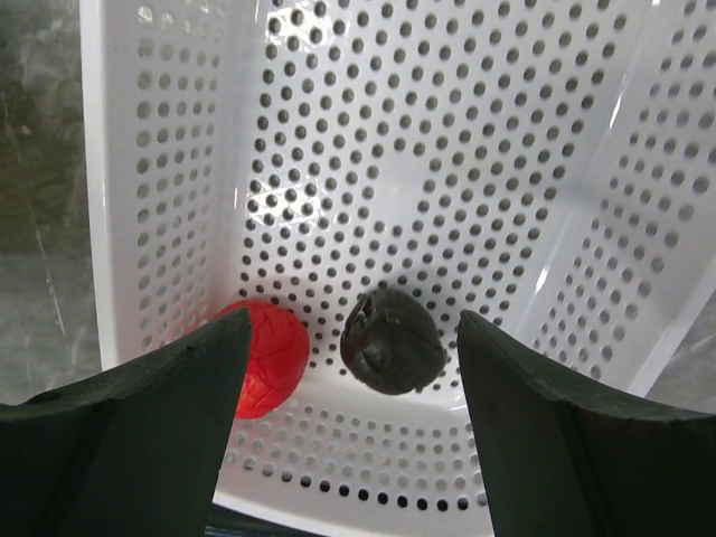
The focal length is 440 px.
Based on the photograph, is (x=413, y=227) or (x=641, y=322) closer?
(x=641, y=322)

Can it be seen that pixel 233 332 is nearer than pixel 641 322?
Yes

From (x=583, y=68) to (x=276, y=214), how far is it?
17.6cm

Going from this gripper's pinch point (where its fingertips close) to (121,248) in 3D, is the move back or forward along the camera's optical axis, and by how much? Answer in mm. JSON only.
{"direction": "forward", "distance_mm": 40}

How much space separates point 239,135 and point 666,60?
20.8 cm

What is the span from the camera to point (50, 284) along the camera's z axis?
301mm

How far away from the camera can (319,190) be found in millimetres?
248

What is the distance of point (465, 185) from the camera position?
239mm

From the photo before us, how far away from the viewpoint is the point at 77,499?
0.214 feet

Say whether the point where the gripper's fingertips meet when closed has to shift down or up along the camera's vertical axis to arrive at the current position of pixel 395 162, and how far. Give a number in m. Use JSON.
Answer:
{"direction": "up", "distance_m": 0.074}

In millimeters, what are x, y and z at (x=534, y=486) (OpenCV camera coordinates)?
(31, 41, 80)

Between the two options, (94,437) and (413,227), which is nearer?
(94,437)

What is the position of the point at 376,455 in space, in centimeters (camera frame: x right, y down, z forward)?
(0.6, 12.1, 27.8)

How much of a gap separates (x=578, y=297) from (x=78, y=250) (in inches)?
12.11

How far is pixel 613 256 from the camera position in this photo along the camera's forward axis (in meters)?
0.209

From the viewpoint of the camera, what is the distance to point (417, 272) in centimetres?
26.3

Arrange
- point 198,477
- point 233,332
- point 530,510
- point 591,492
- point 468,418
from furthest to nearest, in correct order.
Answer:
point 468,418
point 233,332
point 198,477
point 530,510
point 591,492

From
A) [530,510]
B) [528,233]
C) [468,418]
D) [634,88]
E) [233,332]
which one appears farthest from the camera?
[468,418]

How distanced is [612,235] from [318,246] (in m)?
0.157

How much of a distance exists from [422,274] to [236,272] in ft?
0.378

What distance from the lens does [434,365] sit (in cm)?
23.7

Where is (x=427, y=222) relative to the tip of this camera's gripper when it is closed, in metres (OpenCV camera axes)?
(0.040, -0.043, 0.100)

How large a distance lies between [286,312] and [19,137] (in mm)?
191

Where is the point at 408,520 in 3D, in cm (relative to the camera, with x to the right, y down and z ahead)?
(2.4, 14.4, 24.7)

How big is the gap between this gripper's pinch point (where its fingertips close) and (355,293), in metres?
0.123

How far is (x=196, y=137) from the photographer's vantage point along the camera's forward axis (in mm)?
215

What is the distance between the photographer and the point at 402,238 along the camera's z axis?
255 millimetres
